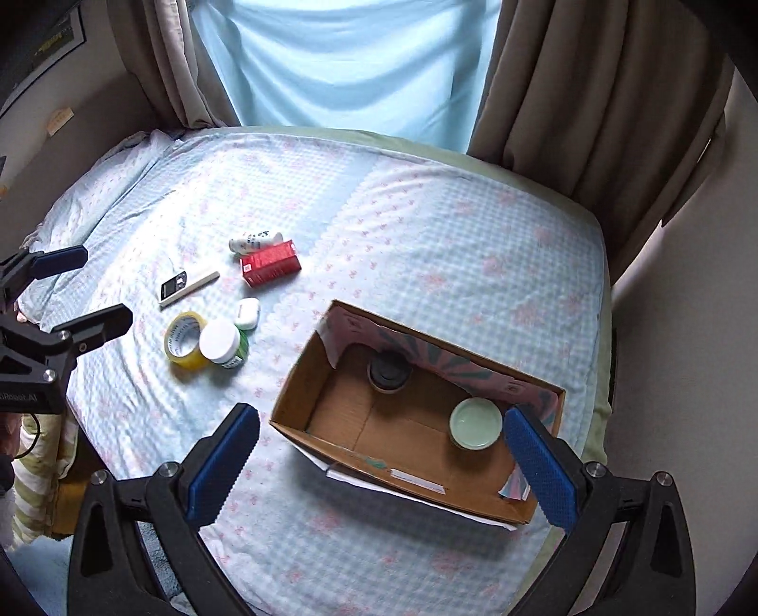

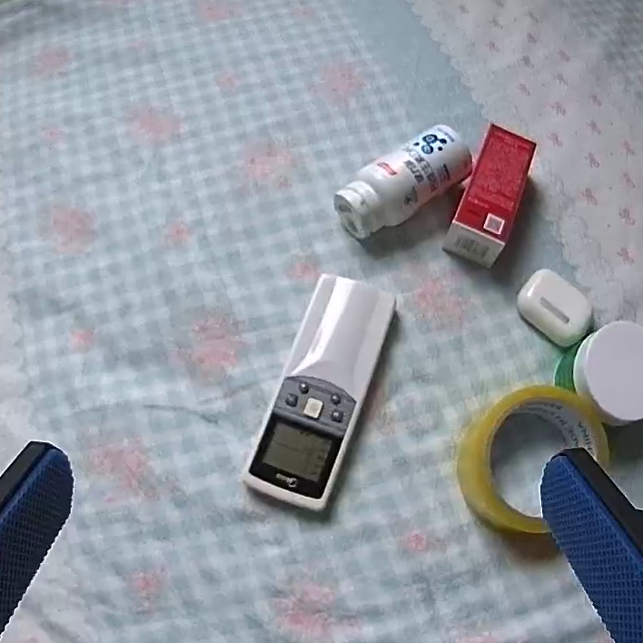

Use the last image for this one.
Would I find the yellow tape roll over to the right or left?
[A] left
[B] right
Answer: [B] right
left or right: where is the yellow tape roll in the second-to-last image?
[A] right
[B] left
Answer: [B] left
